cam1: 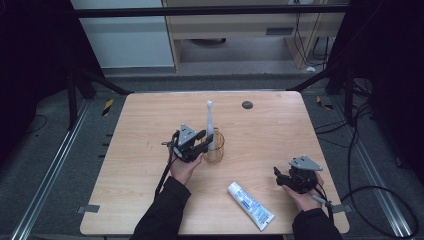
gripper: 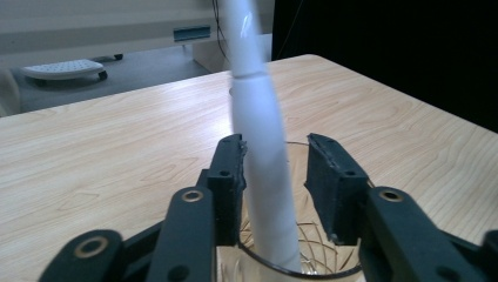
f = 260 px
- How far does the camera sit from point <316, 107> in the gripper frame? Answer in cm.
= 38.5
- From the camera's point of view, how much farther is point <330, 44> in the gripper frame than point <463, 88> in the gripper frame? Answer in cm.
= 40.5
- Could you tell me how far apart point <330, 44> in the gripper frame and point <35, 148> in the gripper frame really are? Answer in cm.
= 127.8
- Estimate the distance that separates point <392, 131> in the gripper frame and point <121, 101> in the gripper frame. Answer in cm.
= 38.1
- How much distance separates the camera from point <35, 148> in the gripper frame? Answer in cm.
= 27.1
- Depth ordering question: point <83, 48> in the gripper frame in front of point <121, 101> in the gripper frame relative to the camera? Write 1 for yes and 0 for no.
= 0
